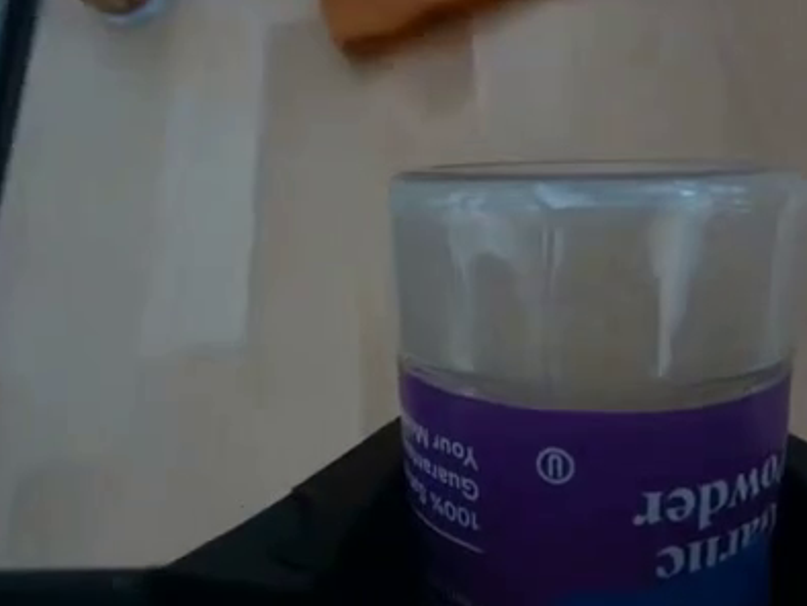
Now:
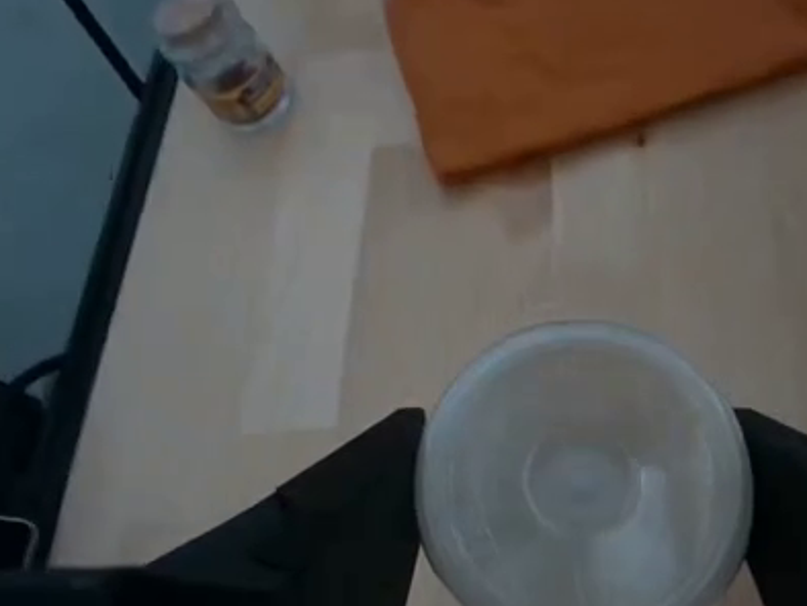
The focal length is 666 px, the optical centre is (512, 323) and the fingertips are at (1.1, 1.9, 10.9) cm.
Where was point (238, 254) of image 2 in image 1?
[127, 159]
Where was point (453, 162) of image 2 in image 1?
[355, 27]
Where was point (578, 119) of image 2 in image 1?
out of view
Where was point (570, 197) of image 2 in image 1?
[493, 57]
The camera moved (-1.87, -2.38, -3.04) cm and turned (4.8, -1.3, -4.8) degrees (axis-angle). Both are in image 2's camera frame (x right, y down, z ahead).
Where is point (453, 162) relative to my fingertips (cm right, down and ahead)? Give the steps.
Same point in image 1: (355, 27)
Lens distortion: small
With the camera's turn undone = (355, 27) rotated by (-4.8, 1.3, 4.8) degrees = (398, 82)
Disparity in y = 82 − 162 = -80 px
Pixels from centre = 82 − 323 = -241 px
Depth = (focal length × move down − pixels from centre × move ahead) ÷ disparity = (666 × (-2.38) − (-241) × (-3.04)) ÷ (-80) = (-1585.08 − 732.64) ÷ (-80) = -2317.72 ÷ (-80) = 29.0 cm
Right of the camera = (x − centre x) × depth ÷ focal length = (453 − 512) × 29.0 ÷ 666 = -2.6 cm
Down from the camera = (y − centre y) × depth ÷ focal length = (162 − 323) × 29.0 ÷ 666 = -7.0 cm
Offset = (right, down, depth) − fingertips = (-2.6, -7.0, 29.0) − (1.1, 1.9, 10.9) = (-3.7, -8.9, 18.1) cm
Between the fingers? no
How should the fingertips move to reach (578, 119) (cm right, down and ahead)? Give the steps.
Same point in image 1: out of view, so can't triangulate
Depth ≈ 28.6 cm
Right of the camera = (x − centre x) × depth ÷ focal length = (578 − 512) × 28.6 ÷ 666 = 2.8 cm
Down from the camera = (y − centre y) × depth ÷ focal length = (119 − 323) × 28.6 ÷ 666 = -8.8 cm
Offset = (right, down, depth) − fingertips = (2.8, -8.8, 28.6) − (1.1, 1.9, 10.9) = (1.7, -10.7, 17.7) cm
Between the fingers? no
